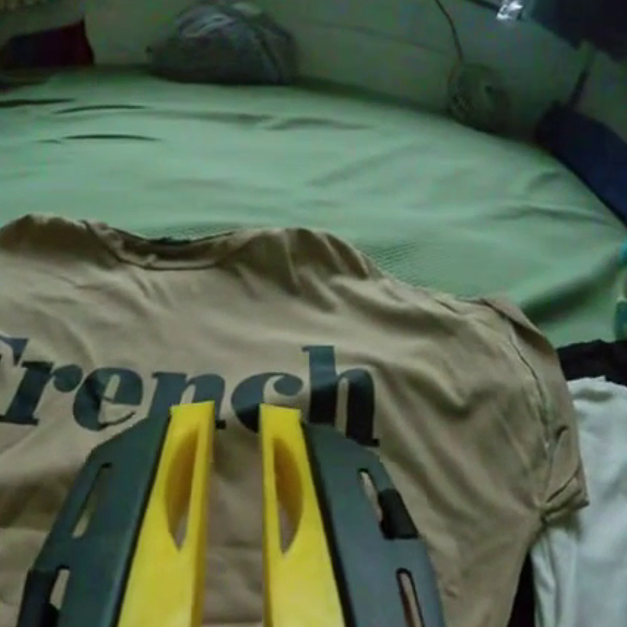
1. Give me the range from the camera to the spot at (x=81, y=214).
From the lens, the spot at (x=81, y=214) is about 0.471 metres away.
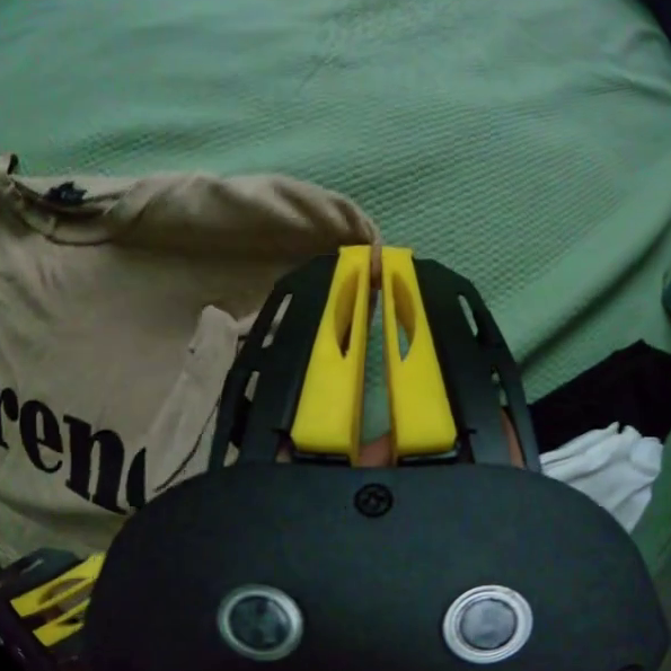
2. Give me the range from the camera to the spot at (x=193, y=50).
From the lens, the spot at (x=193, y=50) is about 0.197 metres away.
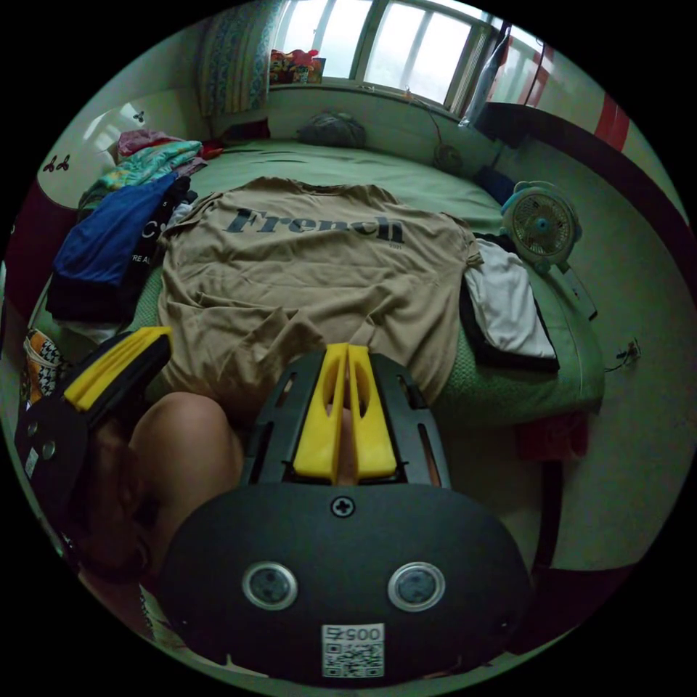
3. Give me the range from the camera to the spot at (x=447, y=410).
From the lens, the spot at (x=447, y=410) is about 0.290 metres away.
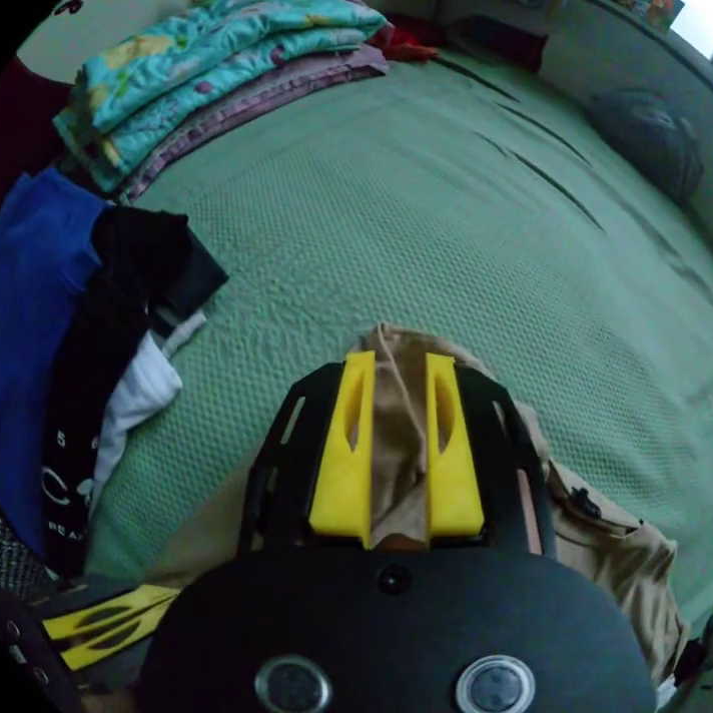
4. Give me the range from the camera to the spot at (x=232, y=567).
From the lens, the spot at (x=232, y=567) is about 0.047 metres away.
